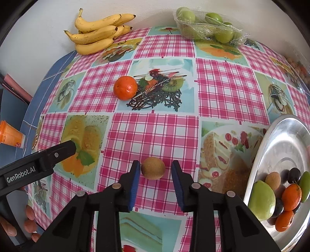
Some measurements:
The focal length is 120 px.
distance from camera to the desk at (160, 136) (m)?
0.149m or so.

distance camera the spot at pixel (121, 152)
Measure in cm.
It's about 15.2cm away.

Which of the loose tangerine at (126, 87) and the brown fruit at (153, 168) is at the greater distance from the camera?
It would be the loose tangerine.

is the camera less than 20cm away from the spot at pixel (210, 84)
Yes

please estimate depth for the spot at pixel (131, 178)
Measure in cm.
Roughly 9.0cm.

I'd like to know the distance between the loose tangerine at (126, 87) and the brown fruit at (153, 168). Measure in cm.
That's roughly 11.2cm.

